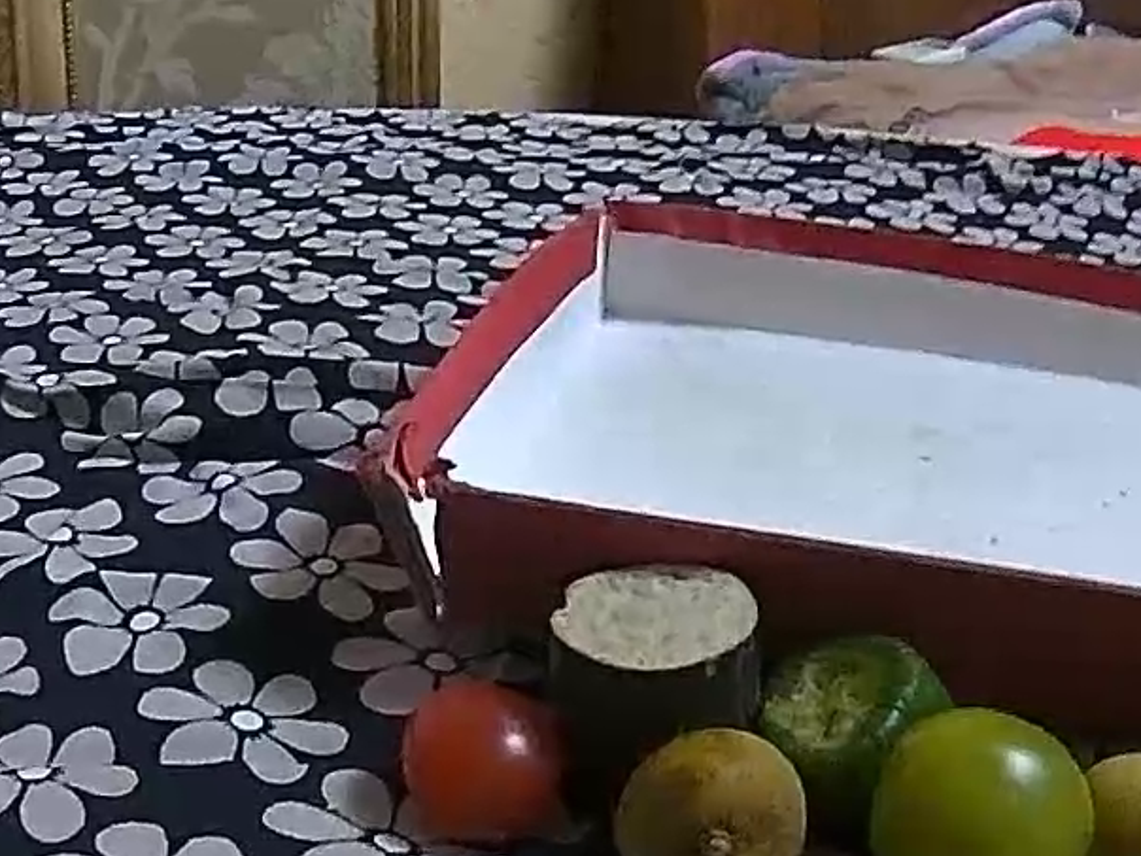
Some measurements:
(1) The arm nudges the green tomato at (981, 817) directly toward the brown-green fruit at (707, 822). In which image direction does the green tomato at (981, 817) move, right or left?
Solution: Left
(2) To shift a digital zoom from framing the brown-green fruit at (707, 822) to framing the green tomato at (981, 817), which horizontal direction must the view pan in the image, right or left?
Solution: Right
